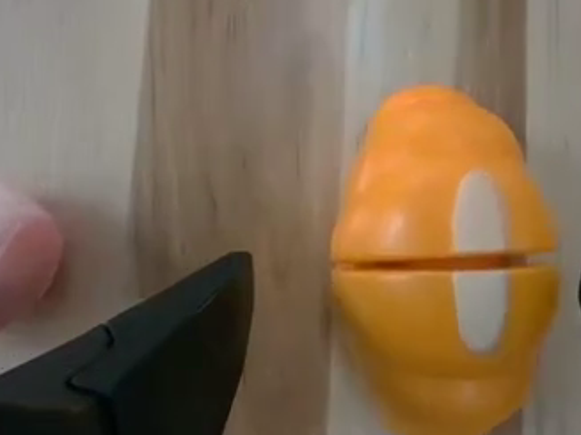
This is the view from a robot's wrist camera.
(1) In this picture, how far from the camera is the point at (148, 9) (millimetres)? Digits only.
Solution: 129
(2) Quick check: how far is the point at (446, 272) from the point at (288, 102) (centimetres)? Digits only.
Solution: 5.5
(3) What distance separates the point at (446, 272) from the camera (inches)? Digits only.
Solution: 3.7
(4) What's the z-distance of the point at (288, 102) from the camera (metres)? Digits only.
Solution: 0.129
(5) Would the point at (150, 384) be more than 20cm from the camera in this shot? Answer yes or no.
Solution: no
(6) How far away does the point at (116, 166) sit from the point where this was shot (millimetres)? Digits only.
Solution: 127
